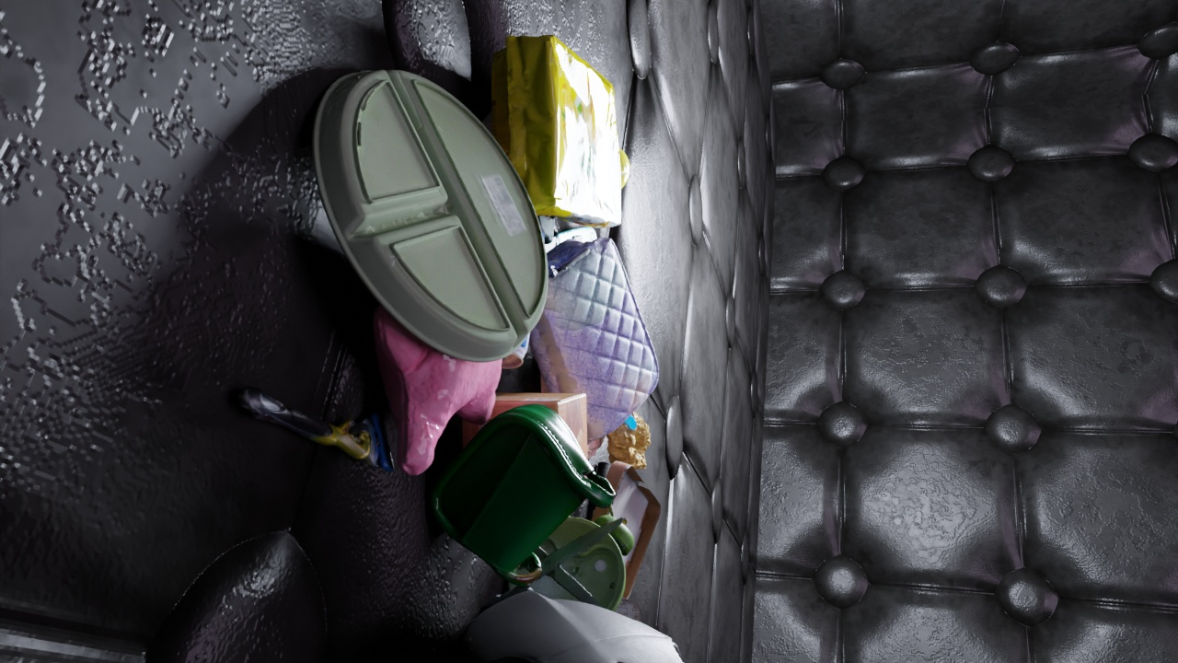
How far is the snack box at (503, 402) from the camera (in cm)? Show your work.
Edge pixels: (461, 421), (587, 426)
Actual span across the line of sight ≈ 11.5 cm
Span in the image = √((587 - 461)² + (426 - 421)²) = 126 px
Focal length ≈ 840 px
Depth = focal length · actual span / span in the image = 840 · 11.5 / 126 = 76.7 cm
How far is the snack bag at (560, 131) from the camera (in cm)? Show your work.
Edge pixels: (544, 35), (584, 225)
Actual span across the line of sight ≈ 19.2 cm
Span in the image = √((584 - 544)² + (225 - 35)²) = 194 px
Depth = focal length · actual span / span in the image = 840 · 19.2 / 194 = 83.1 cm
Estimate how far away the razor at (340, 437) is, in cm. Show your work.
Edge pixels: (236, 393), (391, 454)
Actual span across the line of sight ≈ 10.6 cm
Span in the image = √((391 - 236)² + (454 - 393)²) = 167 px
Depth = focal length · actual span / span in the image = 840 · 10.6 / 167 = 53.3 cm
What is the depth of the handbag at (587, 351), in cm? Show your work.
Edge pixels: (554, 248), (618, 427)
Actual span across the line of sight ≈ 20.2 cm
Span in the image = √((618 - 554)² + (427 - 248)²) = 190 px
Depth = focal length · actual span / span in the image = 840 · 20.2 / 190 = 89.3 cm
